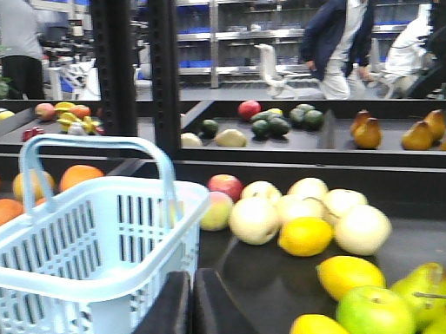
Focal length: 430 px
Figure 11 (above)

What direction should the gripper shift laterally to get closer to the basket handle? left
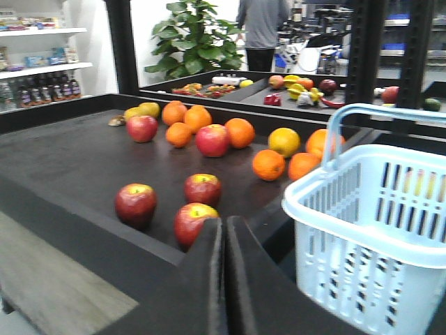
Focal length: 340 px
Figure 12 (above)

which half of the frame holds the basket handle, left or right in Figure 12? right
